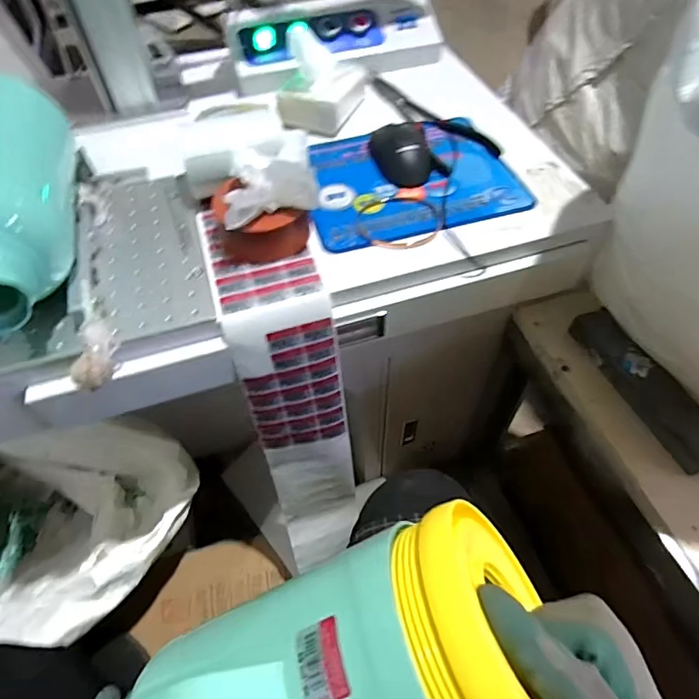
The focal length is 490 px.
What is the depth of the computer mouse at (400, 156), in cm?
61.8
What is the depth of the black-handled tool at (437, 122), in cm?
68.5
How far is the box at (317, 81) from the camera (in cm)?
66.3
